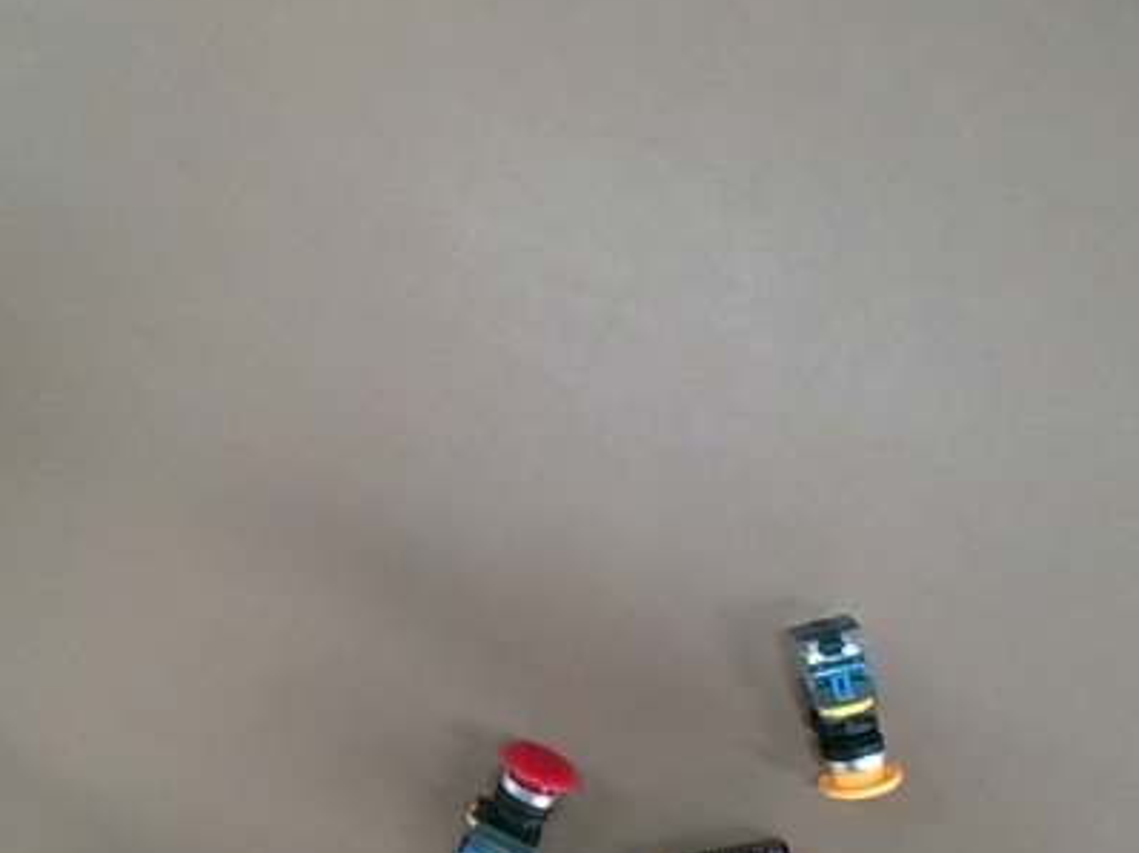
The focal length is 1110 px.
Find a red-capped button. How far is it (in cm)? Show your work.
Position in the image: (539, 768)
Edge pixels: (505, 753), (575, 787)
Apparent size = sqrt((575 - 505)**2 + (787 - 753)**2) = 78 px
Real size ~ 3.7 cm
Distance = focal length * real size / apparent size = 1110 * 3.7 / 78 = 52.7 cm
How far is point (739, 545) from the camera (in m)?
0.54
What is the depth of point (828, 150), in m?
0.51
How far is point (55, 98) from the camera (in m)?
0.56
